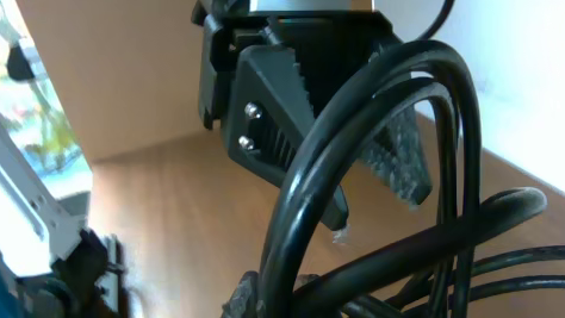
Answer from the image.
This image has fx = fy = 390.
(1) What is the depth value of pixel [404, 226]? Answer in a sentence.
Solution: The distance between the lens and pixel [404, 226] is 25.1 inches.
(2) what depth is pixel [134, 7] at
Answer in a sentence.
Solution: The distance from the camera to pixel [134, 7] is 33.3 inches.
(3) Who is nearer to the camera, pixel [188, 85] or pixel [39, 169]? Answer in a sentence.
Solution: Comparing how far pixel [188, 85] and pixel [39, 169] are from the camera, the nearer is pixel [188, 85].
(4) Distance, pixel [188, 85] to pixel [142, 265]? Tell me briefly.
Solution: Straight-line distance, pixel [188, 85] to pixel [142, 265]: 19.1 inches.
